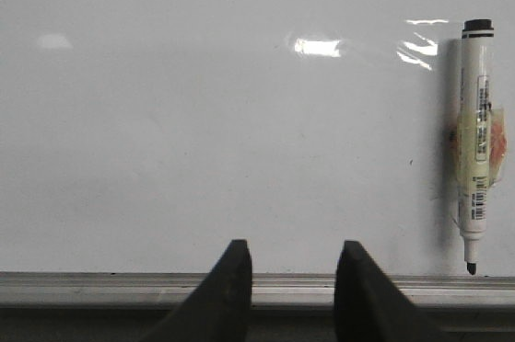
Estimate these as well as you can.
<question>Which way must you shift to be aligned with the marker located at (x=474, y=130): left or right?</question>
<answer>I'd say right.</answer>
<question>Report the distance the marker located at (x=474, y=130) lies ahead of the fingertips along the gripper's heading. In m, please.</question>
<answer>About 0.128 m along the axis.</answer>
